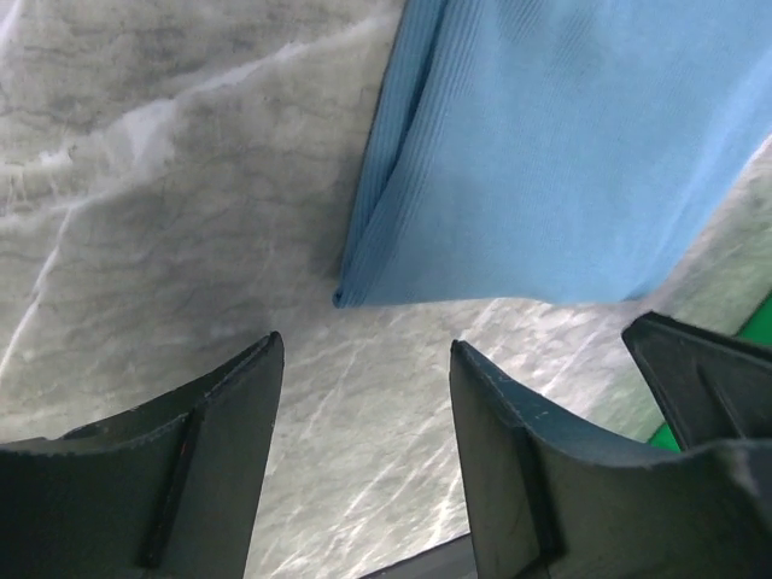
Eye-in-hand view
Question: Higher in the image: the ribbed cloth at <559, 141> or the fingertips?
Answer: the ribbed cloth at <559, 141>

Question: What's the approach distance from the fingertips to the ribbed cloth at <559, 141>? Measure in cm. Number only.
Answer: 5.0

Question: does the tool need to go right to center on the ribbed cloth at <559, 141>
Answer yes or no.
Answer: yes

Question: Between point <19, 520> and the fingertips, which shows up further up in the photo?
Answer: the fingertips

